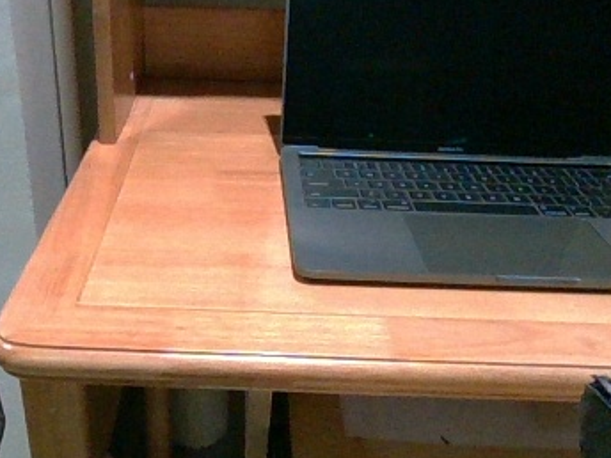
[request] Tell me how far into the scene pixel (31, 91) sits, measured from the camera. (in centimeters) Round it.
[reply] 60 cm from the camera.
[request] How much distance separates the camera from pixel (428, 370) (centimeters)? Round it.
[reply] The depth is 36 cm.
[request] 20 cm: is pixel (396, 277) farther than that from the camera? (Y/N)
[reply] Y
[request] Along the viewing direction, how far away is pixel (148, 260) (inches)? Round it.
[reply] Its depth is about 17 in.
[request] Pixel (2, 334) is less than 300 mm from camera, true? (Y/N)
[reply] N
